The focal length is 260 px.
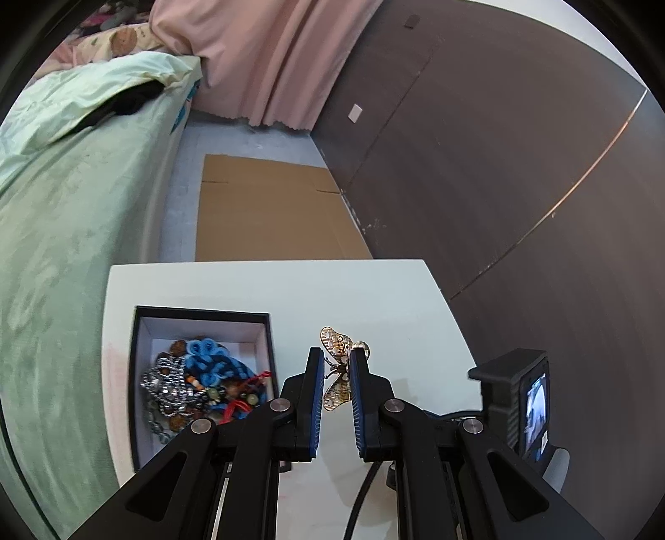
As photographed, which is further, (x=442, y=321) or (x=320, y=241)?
(x=320, y=241)

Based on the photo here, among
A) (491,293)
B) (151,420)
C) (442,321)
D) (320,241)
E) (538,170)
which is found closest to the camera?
(151,420)

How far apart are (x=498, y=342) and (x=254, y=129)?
1.646 m

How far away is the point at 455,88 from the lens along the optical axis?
25.61 inches

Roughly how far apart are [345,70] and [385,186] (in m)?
0.896

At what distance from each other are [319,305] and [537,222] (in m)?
0.591

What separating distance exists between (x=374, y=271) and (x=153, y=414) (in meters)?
0.303

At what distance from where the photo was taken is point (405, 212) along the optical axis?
90.9 centimetres

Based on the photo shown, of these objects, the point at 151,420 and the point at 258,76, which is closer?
the point at 151,420

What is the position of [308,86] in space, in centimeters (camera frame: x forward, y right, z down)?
(121.2, -14.0, -106.5)

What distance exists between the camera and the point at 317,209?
1.118 metres

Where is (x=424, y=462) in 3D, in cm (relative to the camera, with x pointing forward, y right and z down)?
(4.8, 2.3, 4.8)

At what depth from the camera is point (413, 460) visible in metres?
0.049

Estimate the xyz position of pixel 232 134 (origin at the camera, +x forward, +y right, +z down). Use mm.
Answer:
(1271, -578, -798)

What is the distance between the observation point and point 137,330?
0.454ft

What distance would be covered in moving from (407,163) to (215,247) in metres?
0.746

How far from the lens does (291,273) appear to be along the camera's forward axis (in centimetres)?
29.1

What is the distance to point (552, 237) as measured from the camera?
456mm

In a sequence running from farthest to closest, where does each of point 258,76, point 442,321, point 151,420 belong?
point 258,76
point 442,321
point 151,420

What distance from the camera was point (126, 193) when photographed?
0.894 ft

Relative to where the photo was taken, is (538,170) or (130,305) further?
(538,170)

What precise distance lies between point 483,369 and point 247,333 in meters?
0.176

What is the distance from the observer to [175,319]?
0.521 ft
